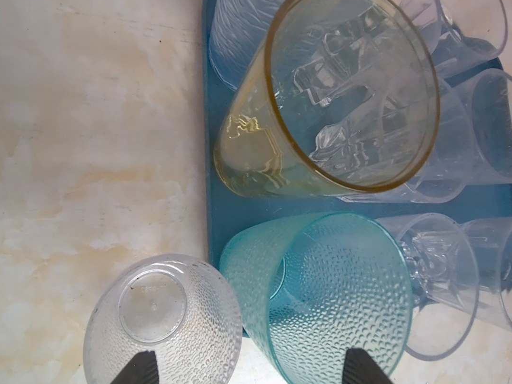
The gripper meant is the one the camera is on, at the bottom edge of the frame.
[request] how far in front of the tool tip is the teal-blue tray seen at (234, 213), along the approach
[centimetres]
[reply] 15.0 cm or so.
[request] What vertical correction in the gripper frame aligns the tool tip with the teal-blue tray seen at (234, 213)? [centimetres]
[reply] The up/down move of the end effector in its own frame that lines it up with the teal-blue tray seen at (234, 213) is 3.7 cm down.
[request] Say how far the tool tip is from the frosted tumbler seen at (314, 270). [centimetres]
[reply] It measures 13.2 cm.
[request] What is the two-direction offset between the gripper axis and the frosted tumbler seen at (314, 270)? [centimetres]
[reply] It's 4.6 cm to the right and 5.6 cm down in the gripper's frame.
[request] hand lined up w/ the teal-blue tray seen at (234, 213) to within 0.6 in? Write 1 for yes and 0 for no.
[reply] 0
